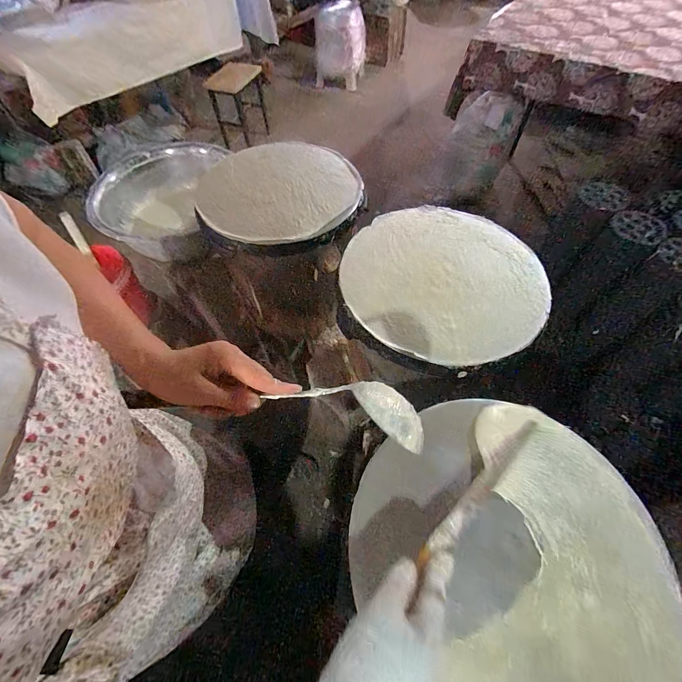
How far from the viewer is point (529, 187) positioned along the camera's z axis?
208.6 cm

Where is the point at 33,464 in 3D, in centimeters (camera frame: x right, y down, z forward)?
(-17.9, 7.2, 19.8)

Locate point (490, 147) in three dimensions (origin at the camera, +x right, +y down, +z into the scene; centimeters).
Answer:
(88.2, -113.9, 200.1)

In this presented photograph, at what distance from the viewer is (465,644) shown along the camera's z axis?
0.363 meters

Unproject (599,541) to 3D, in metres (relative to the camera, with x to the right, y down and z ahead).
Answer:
(0.312, 0.242, 0.411)

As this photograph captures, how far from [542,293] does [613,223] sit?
0.273m

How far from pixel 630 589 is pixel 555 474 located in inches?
5.14

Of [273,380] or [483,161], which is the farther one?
[483,161]

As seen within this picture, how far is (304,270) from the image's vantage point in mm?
787

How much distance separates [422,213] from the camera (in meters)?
0.737

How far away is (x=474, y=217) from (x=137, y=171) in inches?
44.93

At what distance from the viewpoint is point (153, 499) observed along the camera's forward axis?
1.274 ft

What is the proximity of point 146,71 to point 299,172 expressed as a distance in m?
1.922

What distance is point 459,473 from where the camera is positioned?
0.450 meters

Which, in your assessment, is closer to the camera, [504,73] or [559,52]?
[559,52]

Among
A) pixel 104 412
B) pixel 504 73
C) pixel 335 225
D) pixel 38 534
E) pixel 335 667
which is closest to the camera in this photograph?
pixel 38 534

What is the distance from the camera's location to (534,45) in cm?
129.2

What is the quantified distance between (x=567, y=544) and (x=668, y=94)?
154.0 cm

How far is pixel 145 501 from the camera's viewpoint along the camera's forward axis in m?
0.384

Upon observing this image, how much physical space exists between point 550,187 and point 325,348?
188.1 cm

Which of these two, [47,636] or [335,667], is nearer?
[47,636]

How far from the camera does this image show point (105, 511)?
251 mm

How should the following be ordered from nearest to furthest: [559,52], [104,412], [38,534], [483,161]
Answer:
[38,534] → [104,412] → [559,52] → [483,161]
